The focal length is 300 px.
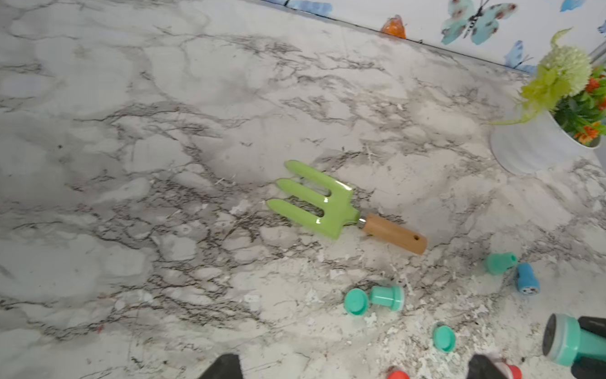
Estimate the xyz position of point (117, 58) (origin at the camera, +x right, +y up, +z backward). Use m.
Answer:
(-0.199, 0.135, -0.374)

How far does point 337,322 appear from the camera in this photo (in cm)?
31.4

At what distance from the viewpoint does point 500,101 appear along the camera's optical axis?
0.557 meters

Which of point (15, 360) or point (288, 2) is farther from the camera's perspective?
point (288, 2)

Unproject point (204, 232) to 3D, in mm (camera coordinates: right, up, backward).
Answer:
(-94, -40, -319)

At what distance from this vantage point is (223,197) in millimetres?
338

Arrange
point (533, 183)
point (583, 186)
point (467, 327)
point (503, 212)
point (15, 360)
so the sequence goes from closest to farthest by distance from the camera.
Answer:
point (15, 360) → point (467, 327) → point (503, 212) → point (533, 183) → point (583, 186)

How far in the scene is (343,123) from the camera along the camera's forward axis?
423 mm

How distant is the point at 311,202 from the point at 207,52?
0.735ft

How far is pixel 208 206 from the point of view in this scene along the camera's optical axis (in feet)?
1.084

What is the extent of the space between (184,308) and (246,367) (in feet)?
0.240

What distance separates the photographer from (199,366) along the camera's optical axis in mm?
274

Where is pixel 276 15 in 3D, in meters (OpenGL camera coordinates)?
(-0.035, 0.243, -0.471)

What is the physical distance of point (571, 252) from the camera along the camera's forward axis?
0.447 metres

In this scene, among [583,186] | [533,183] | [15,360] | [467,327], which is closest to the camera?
[15,360]

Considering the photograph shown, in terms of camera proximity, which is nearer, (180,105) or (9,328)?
(9,328)

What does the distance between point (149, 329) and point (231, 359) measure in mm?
220

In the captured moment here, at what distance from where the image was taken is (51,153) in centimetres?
31.7

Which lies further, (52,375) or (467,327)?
(467,327)

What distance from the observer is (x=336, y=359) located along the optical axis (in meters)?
0.299

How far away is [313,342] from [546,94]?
0.388 metres

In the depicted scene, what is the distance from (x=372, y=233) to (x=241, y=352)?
6.93 inches

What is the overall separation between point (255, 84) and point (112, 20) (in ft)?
0.546
